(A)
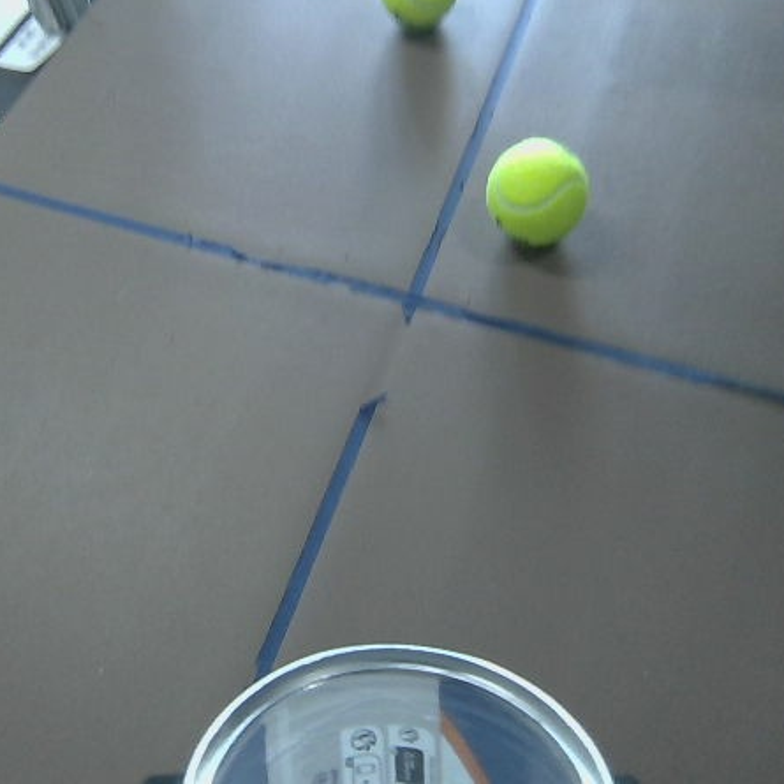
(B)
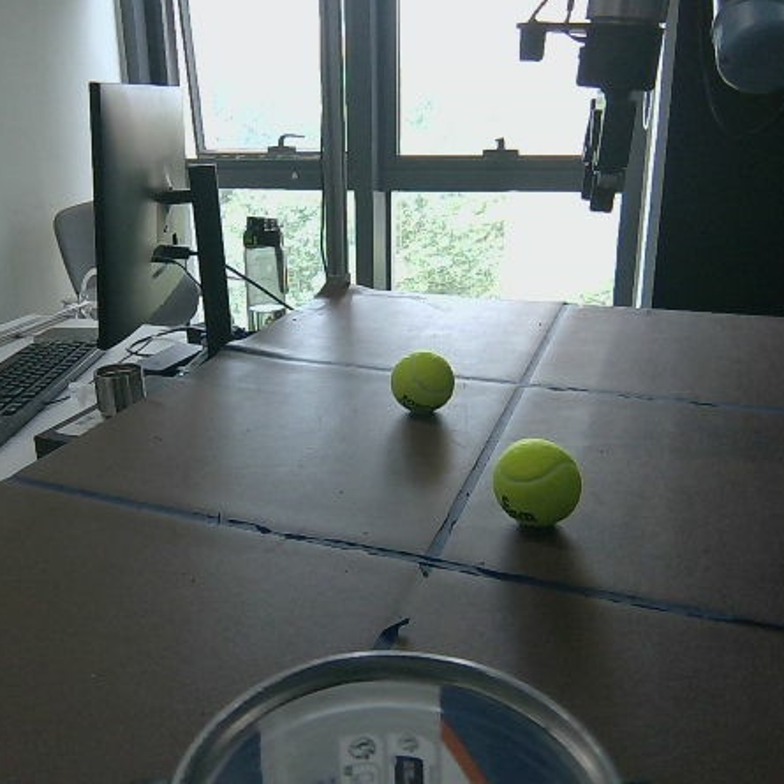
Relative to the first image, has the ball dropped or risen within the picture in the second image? Dropped.
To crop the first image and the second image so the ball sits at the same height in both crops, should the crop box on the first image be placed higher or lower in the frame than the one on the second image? Higher.
